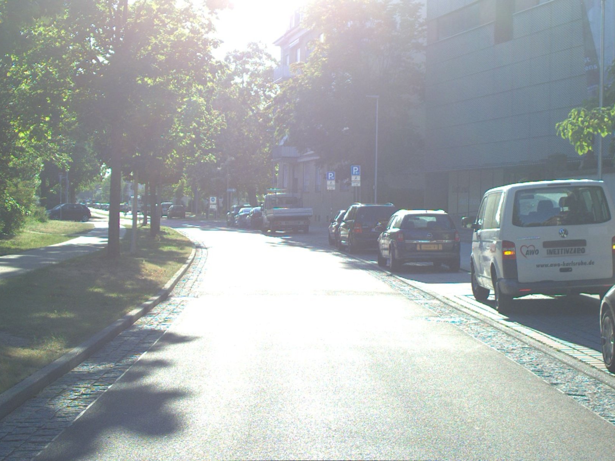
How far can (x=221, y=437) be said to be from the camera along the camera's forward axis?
8.52m

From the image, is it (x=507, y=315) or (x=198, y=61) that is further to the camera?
(x=198, y=61)

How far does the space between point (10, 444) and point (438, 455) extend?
2734mm

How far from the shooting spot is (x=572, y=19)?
5286cm

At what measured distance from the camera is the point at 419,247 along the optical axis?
104 feet

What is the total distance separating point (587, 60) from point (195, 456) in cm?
4565

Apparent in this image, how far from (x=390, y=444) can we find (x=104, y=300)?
1187cm

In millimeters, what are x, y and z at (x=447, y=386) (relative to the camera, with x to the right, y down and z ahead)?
(1172, 1297, 10998)

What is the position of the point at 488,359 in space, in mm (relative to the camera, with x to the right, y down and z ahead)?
(1813, 1289, 13198)

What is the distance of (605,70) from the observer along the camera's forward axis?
135ft

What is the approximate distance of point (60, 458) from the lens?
7906mm

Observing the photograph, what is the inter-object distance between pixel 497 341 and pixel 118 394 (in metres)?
6.10

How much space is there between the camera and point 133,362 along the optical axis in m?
12.8

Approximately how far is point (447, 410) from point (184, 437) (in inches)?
84.3

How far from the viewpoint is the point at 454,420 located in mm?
9389

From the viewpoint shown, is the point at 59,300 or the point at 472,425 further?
the point at 59,300

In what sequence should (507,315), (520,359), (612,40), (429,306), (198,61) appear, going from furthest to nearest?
(612,40), (198,61), (429,306), (507,315), (520,359)

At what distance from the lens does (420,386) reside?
36.2 feet

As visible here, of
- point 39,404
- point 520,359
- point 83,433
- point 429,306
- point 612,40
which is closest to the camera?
point 83,433

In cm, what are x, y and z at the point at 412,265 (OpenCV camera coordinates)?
(267, 88, 3353)

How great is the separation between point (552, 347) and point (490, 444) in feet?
21.9

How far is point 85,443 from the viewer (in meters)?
8.29

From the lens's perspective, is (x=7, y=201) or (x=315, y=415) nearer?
(x=315, y=415)
